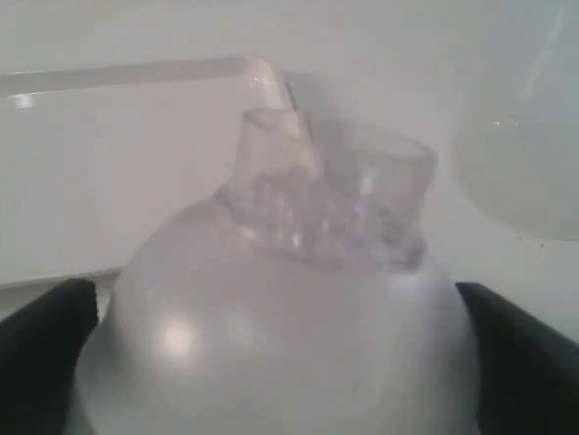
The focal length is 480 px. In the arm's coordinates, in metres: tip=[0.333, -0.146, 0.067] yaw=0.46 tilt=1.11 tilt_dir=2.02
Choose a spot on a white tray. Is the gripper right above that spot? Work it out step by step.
White tray: at (53, 182)
Spot straight below the gripper: (262, 407)
Error right in the picture ≈ -0.115 m
Error up in the picture ≈ 0.119 m
Picture right, in the arm's axes = (cos(yaw), sin(yaw)) = (cos(0.46), sin(0.46)) = (0.896, 0.444)
Picture up, in the arm's axes = (-sin(yaw), cos(yaw)) = (-0.444, 0.896)
Move = error right × picture right + error up × picture up = -0.115 × (0.896, 0.444) + 0.119 × (-0.444, 0.896) = (-0.156, 0.056) m
New position = tip + move = (0.333, -0.146) + (-0.156, 0.056) = (0.177, -0.090) m
Length of the move = √((-0.156)² + 0.056²) = 0.166 m
Lined up (within 0.02 m)? 0.166 ≥ 0.02, so no
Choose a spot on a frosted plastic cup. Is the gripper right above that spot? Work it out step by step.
Frosted plastic cup: at (525, 142)
Spot straight below the gripper: (262, 407)
Error right in the picture ≈ 0.154 m
Error up in the picture ≈ 0.155 m
Picture right, in the arm's axes = (cos(yaw), sin(yaw)) = (cos(0.46), sin(0.46)) = (0.896, 0.444)
Picture up, in the arm's axes = (-sin(yaw), cos(yaw)) = (-0.444, 0.896)
Move = error right × picture right + error up × picture up = 0.154 × (0.896, 0.444) + 0.155 × (-0.444, 0.896) = (0.069, 0.207) m
New position = tip + move = (0.333, -0.146) + (0.069, 0.207) = (0.402, 0.061) m
Length of the move = √(0.069² + 0.207²) = 0.218 m
Lined up (within 0.02 m)? 0.218 ≥ 0.02, so no
